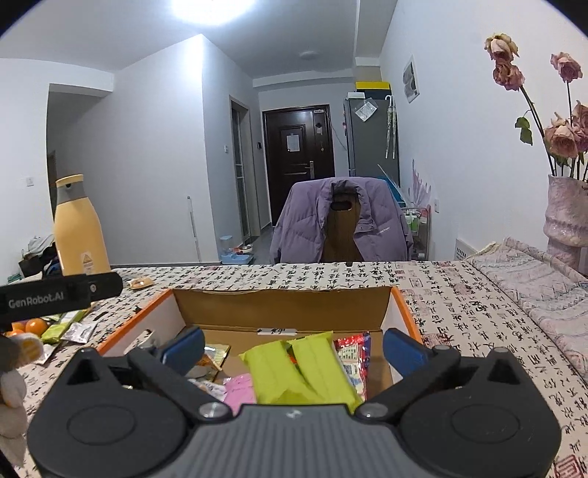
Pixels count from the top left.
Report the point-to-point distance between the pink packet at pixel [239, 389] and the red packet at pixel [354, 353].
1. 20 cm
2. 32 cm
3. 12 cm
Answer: 3
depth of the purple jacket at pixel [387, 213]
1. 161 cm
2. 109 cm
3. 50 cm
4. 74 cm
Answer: 2
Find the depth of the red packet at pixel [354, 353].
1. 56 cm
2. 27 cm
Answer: 2
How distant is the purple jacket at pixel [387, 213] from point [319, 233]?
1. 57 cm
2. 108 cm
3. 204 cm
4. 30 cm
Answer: 4
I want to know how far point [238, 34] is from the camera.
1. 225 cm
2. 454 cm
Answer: 1
